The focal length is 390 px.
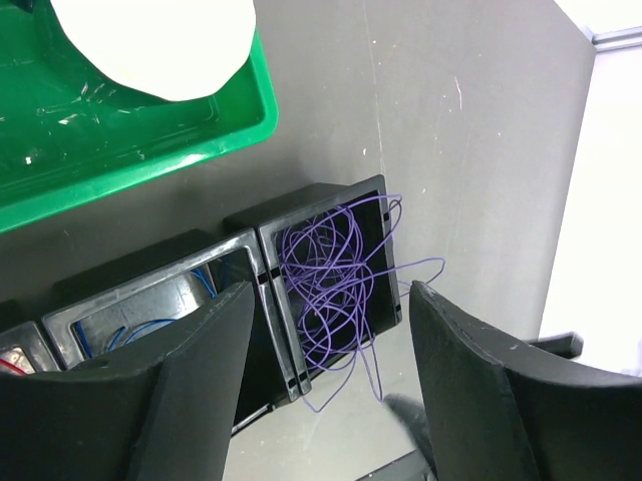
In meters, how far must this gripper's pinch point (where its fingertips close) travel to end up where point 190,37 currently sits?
0.123

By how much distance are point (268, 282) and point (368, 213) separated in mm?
111

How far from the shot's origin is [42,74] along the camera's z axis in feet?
0.742

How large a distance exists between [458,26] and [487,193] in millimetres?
232

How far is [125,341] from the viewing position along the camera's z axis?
0.921 feet

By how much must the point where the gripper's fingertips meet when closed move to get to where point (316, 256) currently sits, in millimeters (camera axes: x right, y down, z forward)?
(-10, -6, 206)

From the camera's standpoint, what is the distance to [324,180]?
377 millimetres

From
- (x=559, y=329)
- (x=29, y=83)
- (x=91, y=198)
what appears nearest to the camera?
(x=91, y=198)

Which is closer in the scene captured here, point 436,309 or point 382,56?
point 436,309

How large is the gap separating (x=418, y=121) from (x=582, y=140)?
54.0 centimetres

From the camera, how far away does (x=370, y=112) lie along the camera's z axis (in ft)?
1.309

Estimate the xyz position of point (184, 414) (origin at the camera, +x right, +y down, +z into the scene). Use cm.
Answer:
(-3.0, 3.7, 8.2)

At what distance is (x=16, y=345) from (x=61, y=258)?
85 millimetres

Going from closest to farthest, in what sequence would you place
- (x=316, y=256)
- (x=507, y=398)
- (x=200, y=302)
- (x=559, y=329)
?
1. (x=507, y=398)
2. (x=200, y=302)
3. (x=316, y=256)
4. (x=559, y=329)

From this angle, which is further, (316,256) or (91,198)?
(316,256)

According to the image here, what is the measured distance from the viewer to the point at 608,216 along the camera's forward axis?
75.1 centimetres

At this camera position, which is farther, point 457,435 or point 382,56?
point 382,56

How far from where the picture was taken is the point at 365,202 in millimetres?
323

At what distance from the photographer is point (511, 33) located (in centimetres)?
54.3

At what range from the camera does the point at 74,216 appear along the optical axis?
0.824ft

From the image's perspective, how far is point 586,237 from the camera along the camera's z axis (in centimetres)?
77.5

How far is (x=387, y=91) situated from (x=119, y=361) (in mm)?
394

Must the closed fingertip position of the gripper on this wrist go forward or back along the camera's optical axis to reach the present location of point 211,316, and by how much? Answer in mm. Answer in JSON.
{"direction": "back", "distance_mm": 43}

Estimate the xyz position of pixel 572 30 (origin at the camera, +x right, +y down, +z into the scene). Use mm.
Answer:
(424, -363, 667)

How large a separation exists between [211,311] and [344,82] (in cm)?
31.5

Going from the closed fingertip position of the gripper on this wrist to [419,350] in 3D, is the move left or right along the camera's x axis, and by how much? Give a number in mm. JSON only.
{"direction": "right", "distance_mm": 30}

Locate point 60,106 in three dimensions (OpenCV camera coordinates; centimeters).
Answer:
(-16.0, -8.1, 23.4)
